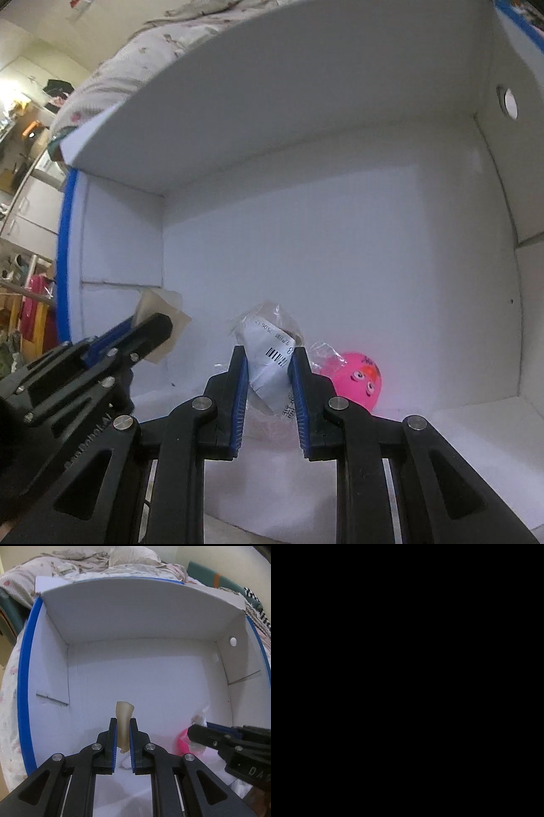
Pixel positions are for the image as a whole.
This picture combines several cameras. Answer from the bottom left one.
Comparing how far the surface at (171, 738) and the surface at (165, 642) are from the camera, the nearer is the surface at (171, 738).
The camera is separated from the surface at (28, 753) by 2.3 inches.
From the viewpoint of this photo, the surface at (121, 655) is 8.3 inches away.
The estimated depth of the surface at (146, 630) from the camera is 8.2 inches.
From where the picture was taken, the surface at (64, 637) is about 7.0 inches away.
The distance of the surface at (171, 738) from the surface at (28, 753) is about 7.5 inches.
From the surface at (121, 655) to the surface at (43, 732) it is 6.4 inches.
The depth at the surface at (43, 732) is 3.5 inches.
